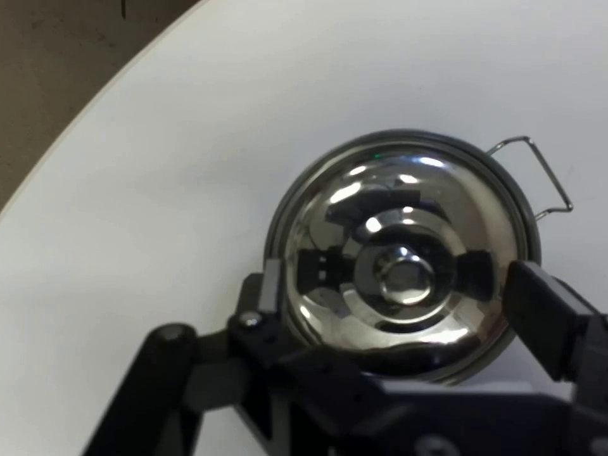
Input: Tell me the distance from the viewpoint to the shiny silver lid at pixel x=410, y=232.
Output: Approximately 17.2 centimetres.
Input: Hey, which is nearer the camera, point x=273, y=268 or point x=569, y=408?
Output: Point x=569, y=408.
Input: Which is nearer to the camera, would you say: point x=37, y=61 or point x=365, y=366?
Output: Point x=365, y=366.
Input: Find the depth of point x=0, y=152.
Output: Approximately 103.1 centimetres.
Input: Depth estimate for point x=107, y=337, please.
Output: Approximately 22.9 centimetres.
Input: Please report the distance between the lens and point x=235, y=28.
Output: Approximately 20.5 centimetres.
